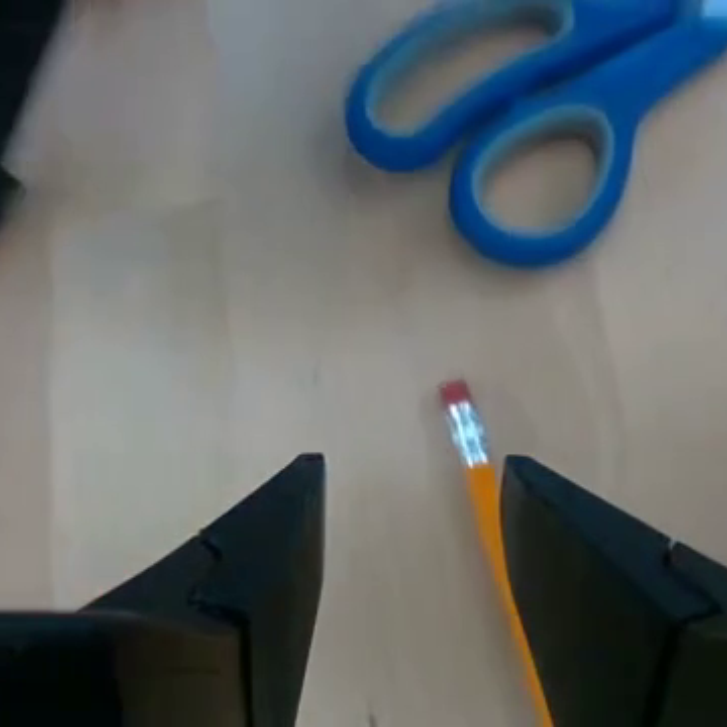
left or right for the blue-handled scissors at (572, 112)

right

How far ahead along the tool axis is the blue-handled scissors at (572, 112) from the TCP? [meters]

around 0.079 meters

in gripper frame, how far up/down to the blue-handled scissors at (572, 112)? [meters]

0.061 meters up

